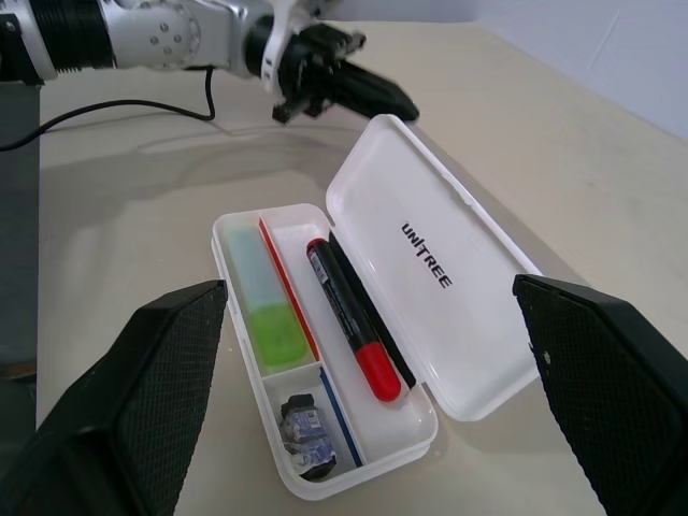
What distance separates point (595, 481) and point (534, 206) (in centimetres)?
38.5

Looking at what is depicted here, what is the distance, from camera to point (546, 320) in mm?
88

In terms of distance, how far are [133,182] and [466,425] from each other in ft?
1.028

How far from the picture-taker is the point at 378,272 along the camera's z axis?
28.1cm

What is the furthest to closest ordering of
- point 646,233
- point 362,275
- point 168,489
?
point 646,233 > point 362,275 > point 168,489

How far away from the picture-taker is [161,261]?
29.9 centimetres

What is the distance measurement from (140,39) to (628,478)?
1.124ft

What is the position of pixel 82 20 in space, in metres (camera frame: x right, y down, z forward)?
(-0.165, -0.152, 0.270)

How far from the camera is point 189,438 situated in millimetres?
77

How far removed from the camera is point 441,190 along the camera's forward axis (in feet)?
0.801

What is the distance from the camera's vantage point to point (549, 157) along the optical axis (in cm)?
49.0

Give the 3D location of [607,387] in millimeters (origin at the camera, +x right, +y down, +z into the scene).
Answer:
(44, 21, 68)

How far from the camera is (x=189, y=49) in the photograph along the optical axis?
31.0 centimetres

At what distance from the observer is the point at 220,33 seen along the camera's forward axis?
0.312 m

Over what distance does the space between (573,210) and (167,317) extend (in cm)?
43.8

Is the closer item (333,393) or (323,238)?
(333,393)

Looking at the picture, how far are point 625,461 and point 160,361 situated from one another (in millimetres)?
73

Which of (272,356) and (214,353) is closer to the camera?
(214,353)

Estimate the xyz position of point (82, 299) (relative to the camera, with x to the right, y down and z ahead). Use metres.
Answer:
(-0.163, 0.027, 0.269)

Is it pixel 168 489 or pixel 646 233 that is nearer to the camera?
pixel 168 489

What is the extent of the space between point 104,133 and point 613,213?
50.1 cm

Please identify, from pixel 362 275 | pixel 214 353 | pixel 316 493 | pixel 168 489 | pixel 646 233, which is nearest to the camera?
pixel 168 489

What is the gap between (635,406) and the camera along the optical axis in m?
0.062
